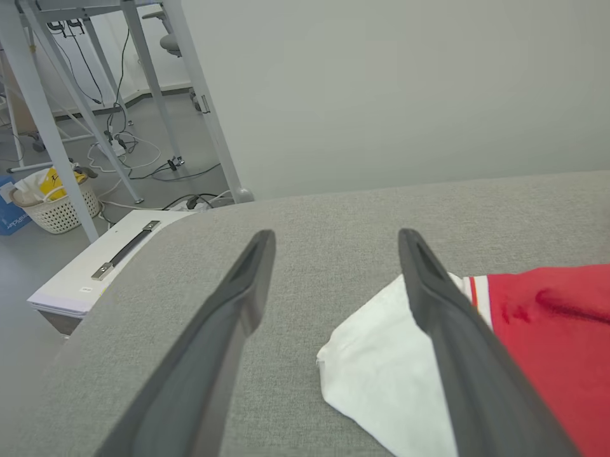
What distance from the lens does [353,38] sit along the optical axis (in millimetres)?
492

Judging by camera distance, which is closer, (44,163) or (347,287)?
(347,287)

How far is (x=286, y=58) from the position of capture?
0.530m

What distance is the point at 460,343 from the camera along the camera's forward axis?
0.212 feet

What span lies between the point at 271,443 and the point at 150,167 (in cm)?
165.3

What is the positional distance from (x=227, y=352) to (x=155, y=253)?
37.1 centimetres

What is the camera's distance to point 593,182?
0.347 m

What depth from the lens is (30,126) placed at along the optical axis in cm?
203.3

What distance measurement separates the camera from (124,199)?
1345 millimetres

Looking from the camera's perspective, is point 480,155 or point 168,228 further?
point 480,155

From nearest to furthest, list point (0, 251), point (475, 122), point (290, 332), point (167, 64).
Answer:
1. point (290, 332)
2. point (475, 122)
3. point (0, 251)
4. point (167, 64)

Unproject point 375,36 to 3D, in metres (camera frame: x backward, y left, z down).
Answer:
(-0.485, -0.115, -0.314)

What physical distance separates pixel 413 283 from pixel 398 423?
14.8 cm

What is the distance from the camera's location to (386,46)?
0.492 metres

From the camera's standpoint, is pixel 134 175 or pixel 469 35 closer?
pixel 469 35

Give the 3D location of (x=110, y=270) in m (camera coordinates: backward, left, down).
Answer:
(-0.691, 0.421, 0.091)

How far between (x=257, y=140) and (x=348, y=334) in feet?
1.649

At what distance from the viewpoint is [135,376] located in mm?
256

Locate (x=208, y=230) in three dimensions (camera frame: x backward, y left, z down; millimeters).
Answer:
(-412, 126, 2)

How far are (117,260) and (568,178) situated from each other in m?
0.841

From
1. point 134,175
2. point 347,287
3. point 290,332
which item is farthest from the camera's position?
point 134,175

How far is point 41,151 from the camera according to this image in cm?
203.4

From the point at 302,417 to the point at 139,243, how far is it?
27.07 inches
